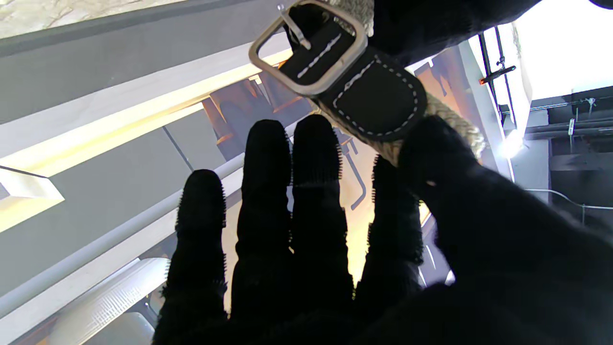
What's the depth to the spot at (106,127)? Approx. 32.5 cm.
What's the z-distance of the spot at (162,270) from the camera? Approx. 34.4 cm.
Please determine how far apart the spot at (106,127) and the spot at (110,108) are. Approx. 2.6 cm.
